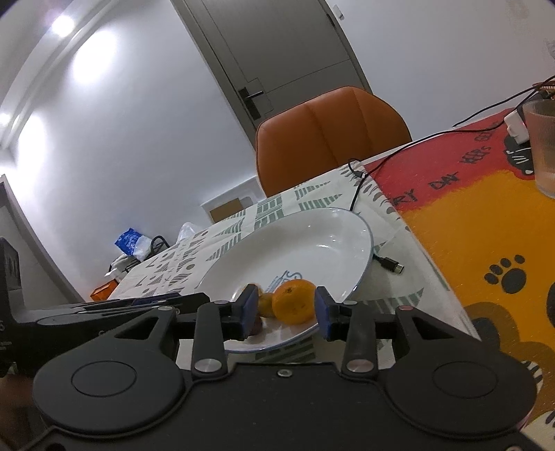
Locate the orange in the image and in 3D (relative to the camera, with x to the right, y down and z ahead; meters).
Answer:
[294,301], at (0.008, 0.060, 0.210)

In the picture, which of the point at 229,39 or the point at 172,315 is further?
the point at 229,39

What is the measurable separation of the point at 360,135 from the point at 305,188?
1.202 ft

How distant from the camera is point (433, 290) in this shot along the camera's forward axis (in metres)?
0.18

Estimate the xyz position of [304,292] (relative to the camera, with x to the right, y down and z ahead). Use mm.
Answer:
(16, 53, 213)

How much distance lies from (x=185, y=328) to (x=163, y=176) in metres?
1.94

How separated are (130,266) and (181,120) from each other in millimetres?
1305

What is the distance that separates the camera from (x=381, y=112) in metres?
0.69

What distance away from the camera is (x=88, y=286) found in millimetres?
2242

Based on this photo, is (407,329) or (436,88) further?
(436,88)

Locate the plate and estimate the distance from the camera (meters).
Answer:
(312, 236), 0.316 meters

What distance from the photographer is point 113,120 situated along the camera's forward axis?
1542 millimetres

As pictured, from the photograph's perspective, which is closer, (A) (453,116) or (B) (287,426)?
(B) (287,426)

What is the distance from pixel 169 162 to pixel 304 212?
1.70 meters

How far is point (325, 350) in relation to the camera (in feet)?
0.63

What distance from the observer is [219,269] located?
1.066ft

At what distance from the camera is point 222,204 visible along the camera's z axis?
6.012 feet

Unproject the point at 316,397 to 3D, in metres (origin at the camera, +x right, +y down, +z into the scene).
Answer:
(0.007, 0.036, 0.047)

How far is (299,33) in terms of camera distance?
52.57 inches
